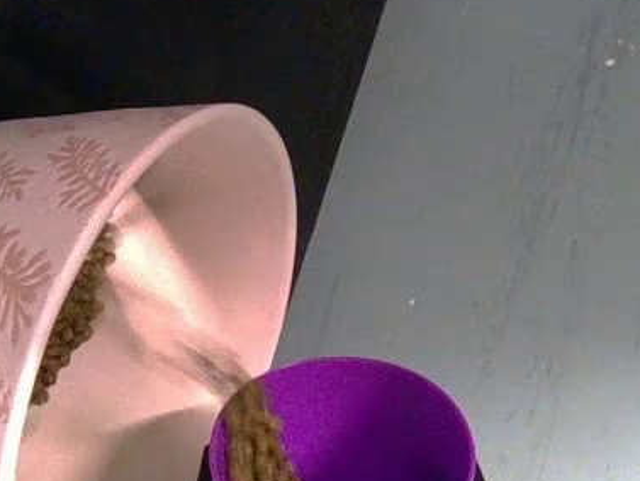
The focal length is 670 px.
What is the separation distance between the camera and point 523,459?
70.1cm

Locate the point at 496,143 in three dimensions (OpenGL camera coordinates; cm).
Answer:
(20.0, 11.1, -76.6)

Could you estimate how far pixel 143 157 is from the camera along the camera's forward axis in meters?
0.134

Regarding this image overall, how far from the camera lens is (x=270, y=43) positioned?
351 millimetres

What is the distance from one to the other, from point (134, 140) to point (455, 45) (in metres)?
0.721

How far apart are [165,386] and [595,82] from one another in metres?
0.670

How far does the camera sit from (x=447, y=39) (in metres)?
0.803

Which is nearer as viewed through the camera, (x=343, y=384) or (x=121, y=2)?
(x=343, y=384)

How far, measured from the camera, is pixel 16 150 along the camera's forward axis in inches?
5.97

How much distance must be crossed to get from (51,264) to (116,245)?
0.379ft

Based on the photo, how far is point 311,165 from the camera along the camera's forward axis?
1.489 ft

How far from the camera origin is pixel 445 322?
745 mm

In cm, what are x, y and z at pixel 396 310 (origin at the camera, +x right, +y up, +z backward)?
(8.5, -7.8, -76.0)

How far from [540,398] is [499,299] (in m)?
0.109

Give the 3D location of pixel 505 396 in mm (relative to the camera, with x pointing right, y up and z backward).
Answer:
(194, -164, -716)

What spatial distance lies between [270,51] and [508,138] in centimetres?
47.5

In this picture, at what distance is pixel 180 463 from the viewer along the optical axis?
222mm

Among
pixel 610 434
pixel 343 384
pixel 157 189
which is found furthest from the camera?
pixel 610 434

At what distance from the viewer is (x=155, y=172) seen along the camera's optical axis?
0.214m

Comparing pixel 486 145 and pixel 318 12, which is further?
pixel 486 145

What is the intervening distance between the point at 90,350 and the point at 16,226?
112 mm

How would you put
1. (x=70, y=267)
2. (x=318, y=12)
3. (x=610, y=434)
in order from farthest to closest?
(x=610, y=434) > (x=318, y=12) > (x=70, y=267)

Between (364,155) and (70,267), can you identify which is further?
(364,155)
